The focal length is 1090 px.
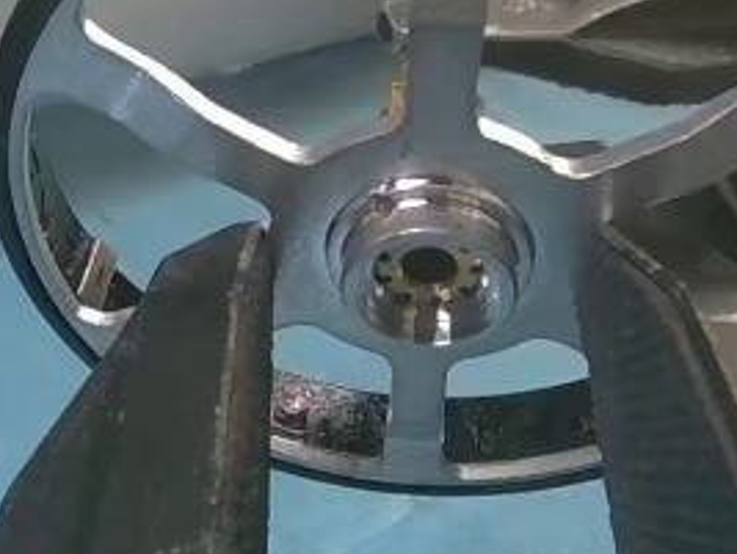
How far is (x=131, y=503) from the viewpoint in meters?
0.065

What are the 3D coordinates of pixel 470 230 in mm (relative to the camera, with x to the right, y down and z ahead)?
(9, -4, 98)

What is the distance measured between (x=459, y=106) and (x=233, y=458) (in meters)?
0.040

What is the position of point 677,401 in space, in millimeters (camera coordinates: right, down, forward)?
(21, 8, 75)

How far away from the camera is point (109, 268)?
0.387 ft

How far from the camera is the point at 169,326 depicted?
3.08 inches

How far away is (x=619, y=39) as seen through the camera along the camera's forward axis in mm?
116

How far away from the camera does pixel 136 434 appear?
2.73 inches

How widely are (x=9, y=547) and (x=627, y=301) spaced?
0.048 m

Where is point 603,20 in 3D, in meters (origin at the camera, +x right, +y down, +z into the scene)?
(0.025, -0.028, 0.117)

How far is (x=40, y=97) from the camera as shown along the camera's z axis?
0.094m

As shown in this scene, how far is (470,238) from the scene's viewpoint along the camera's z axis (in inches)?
3.88

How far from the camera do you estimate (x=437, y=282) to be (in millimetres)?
106

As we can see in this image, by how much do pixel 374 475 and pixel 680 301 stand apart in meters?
0.053

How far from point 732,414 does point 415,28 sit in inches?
1.54

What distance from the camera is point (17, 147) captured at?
0.097 m
